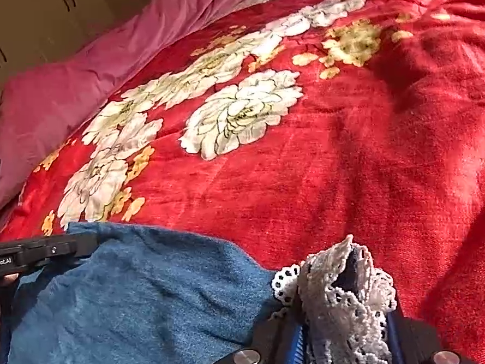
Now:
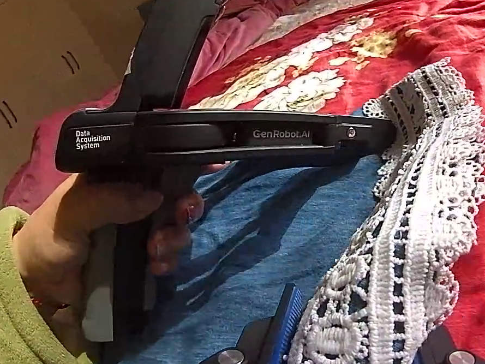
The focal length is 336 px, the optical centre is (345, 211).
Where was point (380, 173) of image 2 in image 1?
hidden
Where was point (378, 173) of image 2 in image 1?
hidden
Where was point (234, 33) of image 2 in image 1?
out of view
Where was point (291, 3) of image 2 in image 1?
out of view
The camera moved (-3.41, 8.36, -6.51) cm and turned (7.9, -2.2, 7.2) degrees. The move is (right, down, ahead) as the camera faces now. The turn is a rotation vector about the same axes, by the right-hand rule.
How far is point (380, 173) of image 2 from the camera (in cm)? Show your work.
In image 1: hidden, so can't triangulate
Depth ≈ 17.9 cm
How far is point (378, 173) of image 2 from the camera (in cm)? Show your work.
In image 1: hidden, so can't triangulate
Depth ≈ 17.9 cm
